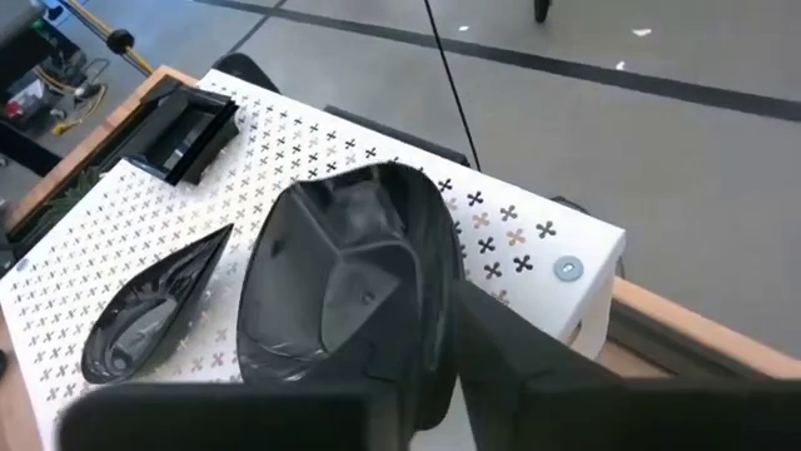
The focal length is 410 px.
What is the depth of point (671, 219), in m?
1.095
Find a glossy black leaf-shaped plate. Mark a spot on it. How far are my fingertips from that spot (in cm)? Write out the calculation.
Where the fingertips would meet: pixel (436, 297), depth: about 10.9 cm
Glossy black leaf-shaped plate: pixel (140, 327), depth: about 19.6 cm
Ahead = object depth - fingertip depth = 19.6 - 10.9 = 8.7 cm
Right of the fingertips: about -13.6 cm
Down from the fingertips: about 3.0 cm
Straight-line distance = sqrt(ahead^2 + right^2 + down^2) = sqrt(8.7^2 + (-13.6)^2 + 3.0^2) = 16.4 cm
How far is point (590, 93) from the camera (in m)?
1.396
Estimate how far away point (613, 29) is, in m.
1.499
